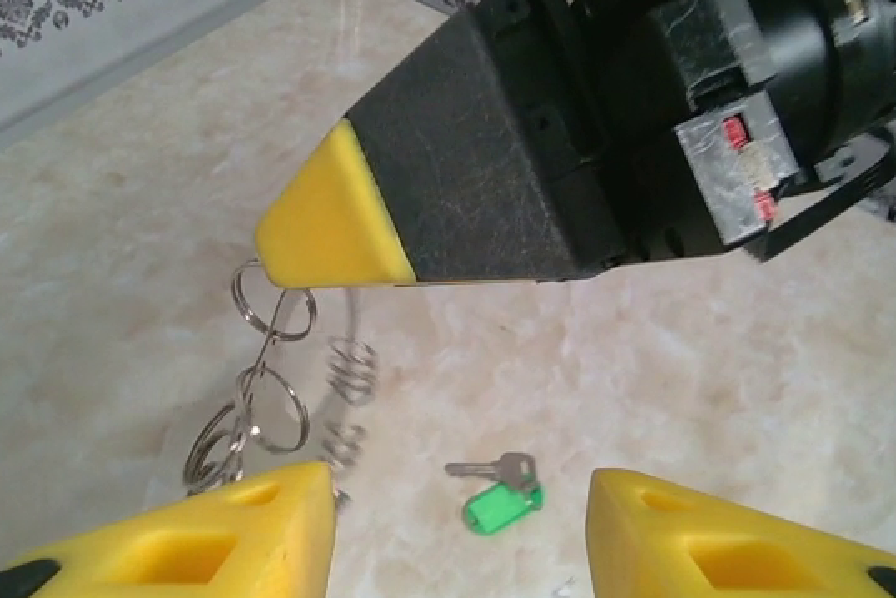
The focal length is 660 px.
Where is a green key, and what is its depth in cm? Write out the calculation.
Pixel: (495, 507)
Endpoints: (467, 523), (538, 486)
Apparent span = sqrt((538 - 467)^2 + (523 - 486)^2) = 80 px
Real span ≈ 4.6 cm
Distance from the camera = focal length * real span / apparent span = 660 * 4.6 / 80 = 37.9 cm
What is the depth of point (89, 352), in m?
0.391
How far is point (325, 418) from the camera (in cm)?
38.8
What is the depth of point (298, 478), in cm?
8.4
